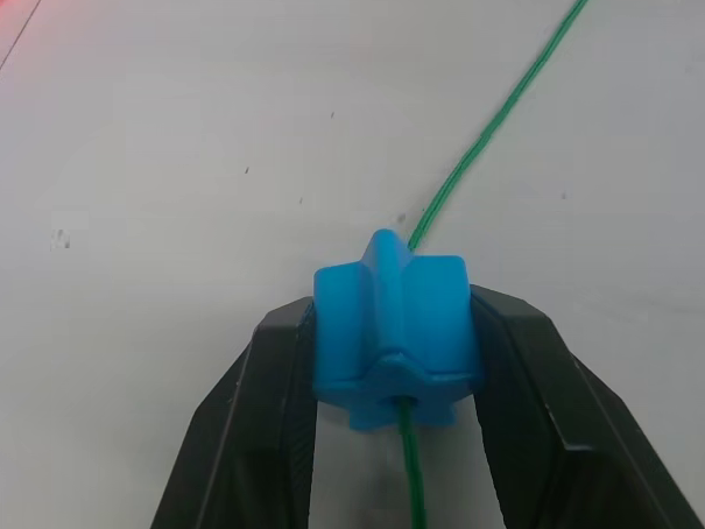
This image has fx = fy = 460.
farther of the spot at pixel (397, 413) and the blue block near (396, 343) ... The spot at pixel (397, 413).
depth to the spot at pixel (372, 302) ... 83 mm.
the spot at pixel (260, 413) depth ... 62 mm.
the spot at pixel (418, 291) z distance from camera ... 86 mm.
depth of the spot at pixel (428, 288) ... 86 mm.
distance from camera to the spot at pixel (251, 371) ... 67 mm.
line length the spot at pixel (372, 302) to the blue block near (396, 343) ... 10 mm.
